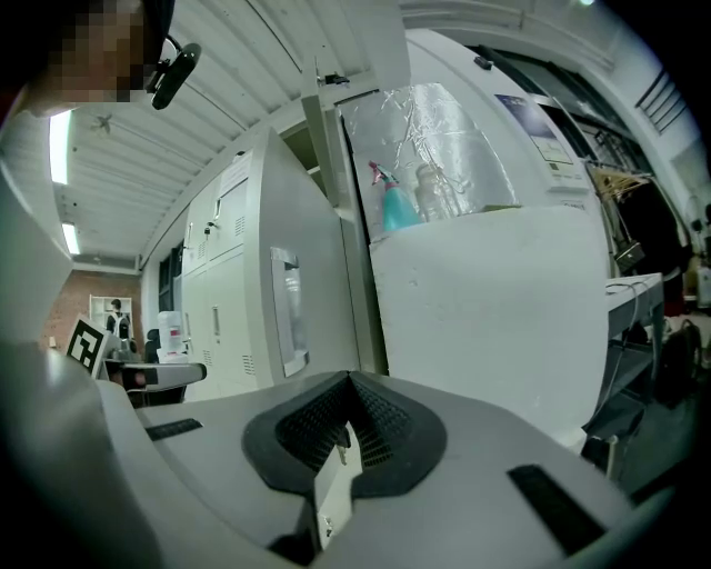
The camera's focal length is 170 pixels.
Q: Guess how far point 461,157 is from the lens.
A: About 35 cm.
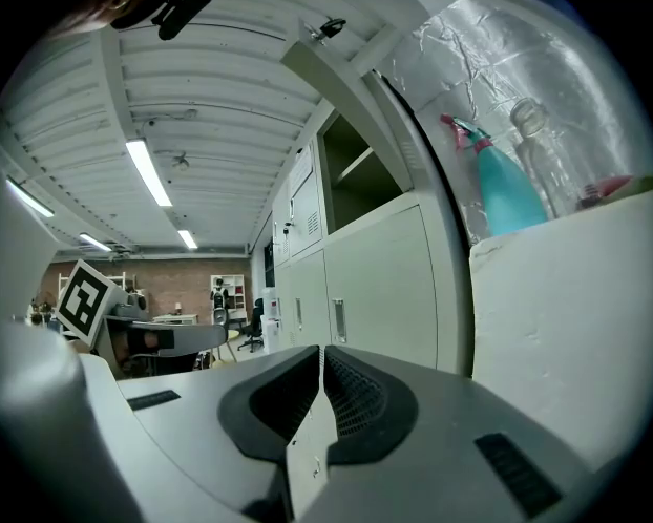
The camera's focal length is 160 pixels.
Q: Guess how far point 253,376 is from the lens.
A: About 6 cm.
